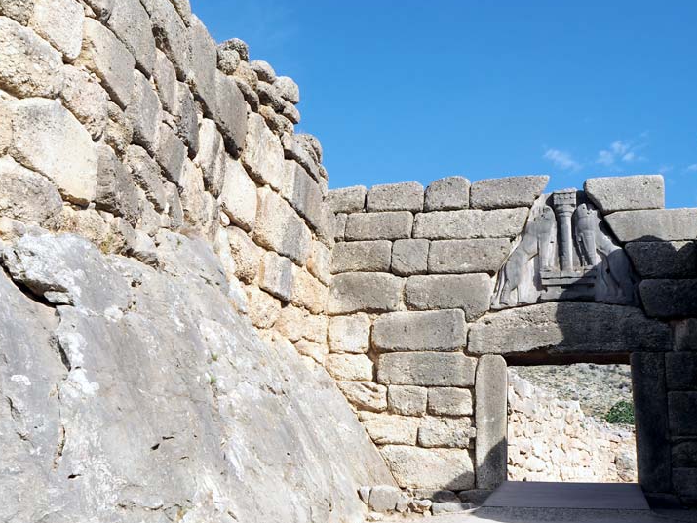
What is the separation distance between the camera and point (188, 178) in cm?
589

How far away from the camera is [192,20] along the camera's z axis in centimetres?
609

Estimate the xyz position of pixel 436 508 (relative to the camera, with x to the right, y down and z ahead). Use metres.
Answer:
(0.81, 2.29, 7.42)

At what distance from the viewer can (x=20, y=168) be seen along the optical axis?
13.4 ft

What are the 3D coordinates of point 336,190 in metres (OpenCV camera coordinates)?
(-0.14, -0.80, 9.15)

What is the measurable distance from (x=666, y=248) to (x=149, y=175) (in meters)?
5.19

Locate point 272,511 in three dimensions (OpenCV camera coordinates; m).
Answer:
(-0.42, 1.38, 4.39)

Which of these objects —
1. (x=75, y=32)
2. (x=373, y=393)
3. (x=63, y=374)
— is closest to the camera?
(x=63, y=374)

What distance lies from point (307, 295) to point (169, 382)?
3.90 meters

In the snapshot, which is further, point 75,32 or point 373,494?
point 373,494

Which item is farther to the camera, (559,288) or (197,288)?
(559,288)

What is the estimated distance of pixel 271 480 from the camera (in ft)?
15.2

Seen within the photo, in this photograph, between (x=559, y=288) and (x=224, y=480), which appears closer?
(x=224, y=480)

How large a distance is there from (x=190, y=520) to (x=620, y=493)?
5275mm

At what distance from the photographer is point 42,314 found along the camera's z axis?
12.4ft

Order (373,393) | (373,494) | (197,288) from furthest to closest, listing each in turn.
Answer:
(373,393) > (373,494) > (197,288)

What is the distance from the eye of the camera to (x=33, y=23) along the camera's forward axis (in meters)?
4.25

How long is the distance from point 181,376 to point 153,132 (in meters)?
1.76

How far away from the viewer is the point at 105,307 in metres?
4.20

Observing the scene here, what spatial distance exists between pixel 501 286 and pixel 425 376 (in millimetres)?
1209

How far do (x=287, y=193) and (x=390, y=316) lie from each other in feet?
5.93

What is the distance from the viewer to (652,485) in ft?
24.2

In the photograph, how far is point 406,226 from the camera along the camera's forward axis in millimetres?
8733
